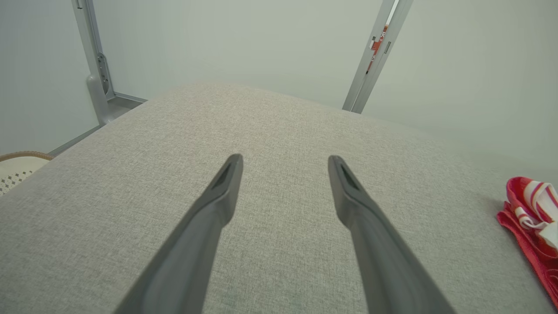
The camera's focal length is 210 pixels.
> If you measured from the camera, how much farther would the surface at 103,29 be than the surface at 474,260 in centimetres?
by 57.8 cm
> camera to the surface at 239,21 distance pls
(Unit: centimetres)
Somewhere near 69.2 cm.
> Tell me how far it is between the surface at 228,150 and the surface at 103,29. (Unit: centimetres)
92.4 cm or so.
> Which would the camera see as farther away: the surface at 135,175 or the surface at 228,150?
My answer is the surface at 228,150.
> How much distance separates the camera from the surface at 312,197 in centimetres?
Its depth is about 23.9 cm.
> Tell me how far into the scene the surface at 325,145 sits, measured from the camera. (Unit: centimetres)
The surface at 325,145 sits about 32.5 cm away.
